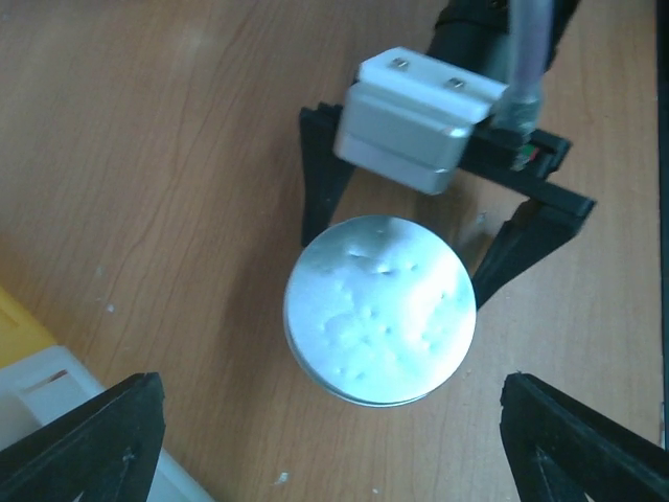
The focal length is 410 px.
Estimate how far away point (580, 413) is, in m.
0.071
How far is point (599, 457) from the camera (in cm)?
6.2
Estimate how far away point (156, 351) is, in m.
0.233
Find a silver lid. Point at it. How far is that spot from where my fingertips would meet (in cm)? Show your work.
Where the fingertips would meet: pixel (333, 400), depth ≈ 9.5 cm
Silver lid: pixel (379, 305), depth ≈ 17.6 cm
Forward = object depth - fingertip depth = 17.6 - 9.5 = 8.1 cm
Right of the fingertips ≈ 2.1 cm
Down from the fingertips ≈ -1.2 cm
Total distance = sqrt(forward^2 + right^2 + down^2) = sqrt(8.1^2 + 2.1^2 + (-1.2)^2) = 8.5 cm
